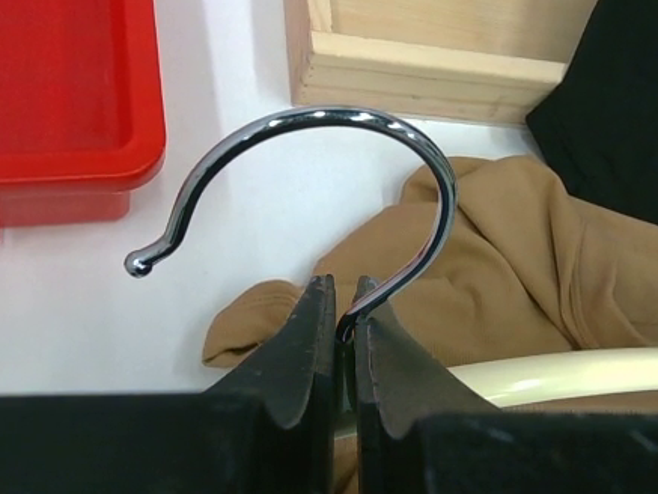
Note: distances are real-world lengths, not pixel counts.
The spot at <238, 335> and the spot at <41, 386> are nine centimetres apart.
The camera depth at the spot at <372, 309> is twelve centimetres.
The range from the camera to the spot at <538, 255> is thirty-two centimetres.
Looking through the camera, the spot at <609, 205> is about thirty-eight centimetres away.
